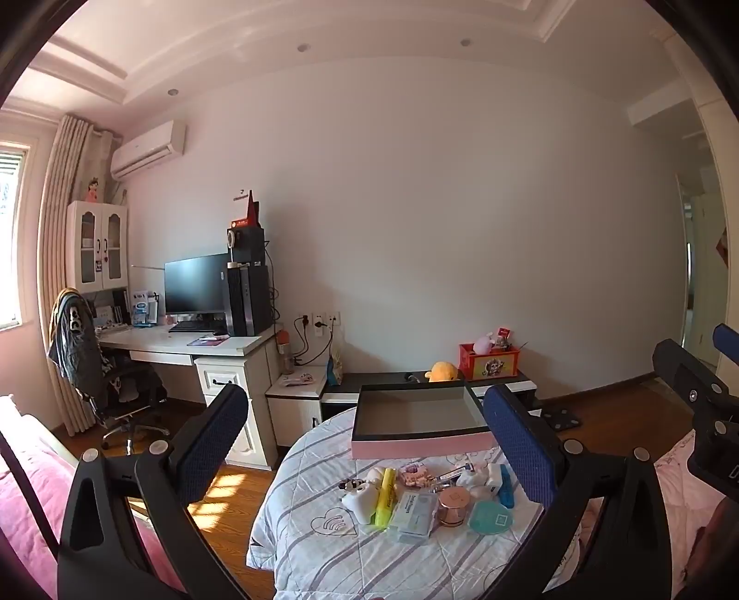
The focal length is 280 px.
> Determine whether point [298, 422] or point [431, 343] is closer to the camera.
point [298, 422]
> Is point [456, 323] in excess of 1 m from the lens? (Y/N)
Y.
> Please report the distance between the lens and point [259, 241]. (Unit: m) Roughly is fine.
1.5
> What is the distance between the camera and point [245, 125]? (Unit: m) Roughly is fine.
1.6
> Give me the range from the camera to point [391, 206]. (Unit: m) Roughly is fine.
1.6
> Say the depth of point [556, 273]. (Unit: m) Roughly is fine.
1.6
